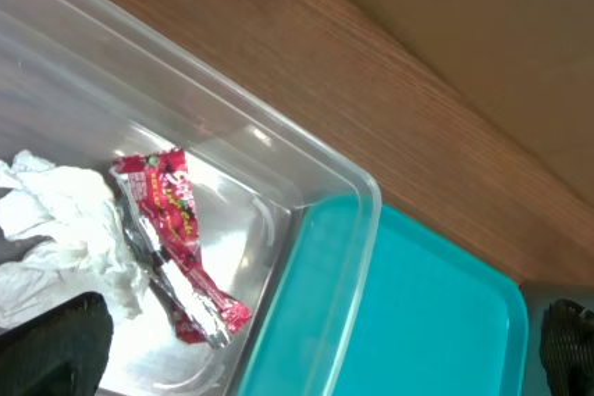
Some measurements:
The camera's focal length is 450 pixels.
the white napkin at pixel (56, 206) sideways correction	162 millimetres left
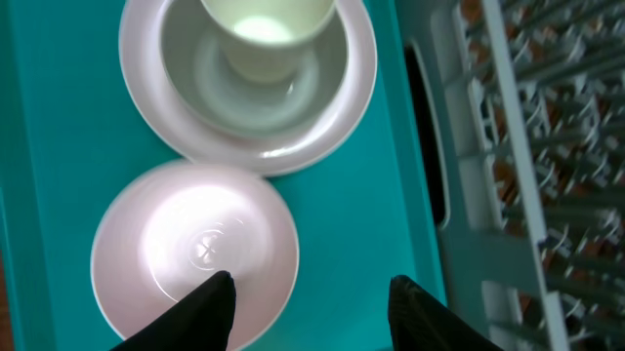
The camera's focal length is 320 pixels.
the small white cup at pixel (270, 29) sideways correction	33 millimetres left
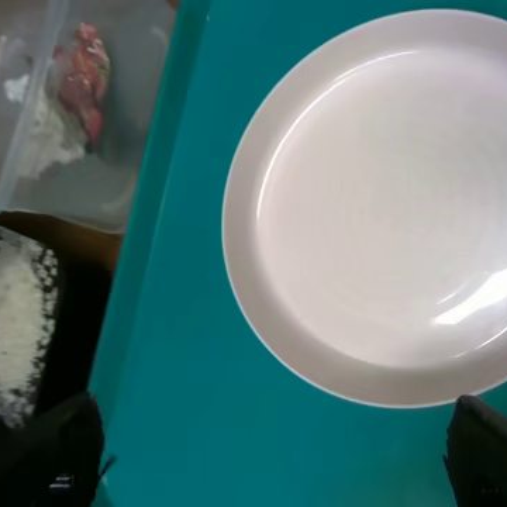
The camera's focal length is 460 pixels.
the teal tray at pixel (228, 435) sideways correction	28 millimetres left
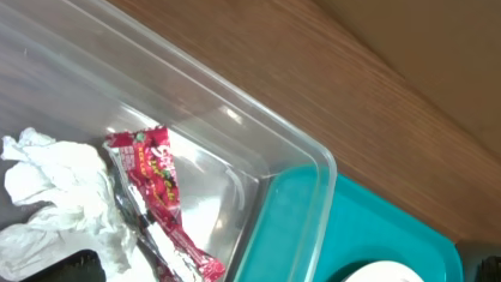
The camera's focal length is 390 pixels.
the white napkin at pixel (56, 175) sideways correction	162 millimetres left
